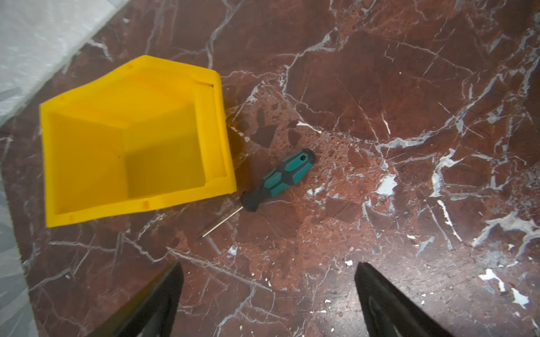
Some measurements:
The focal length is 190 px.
Prompt: how far do the fingers have to go forward to get to the yellow bin near <137, 152>
Response: Around 17.3cm.

Prompt: For a straight-on approach to the screwdriver near <291, 170>, what lateral and vertical repositioning does the gripper need first?
Response: 2.1cm to the right, then 0.5cm up.

Prompt: Align with the yellow bin near <137, 152>: left or right?
Response: Left.

Prompt: What's the remaining forward stroke to the screwdriver near <291, 170>?
Response: Around 9.6cm.

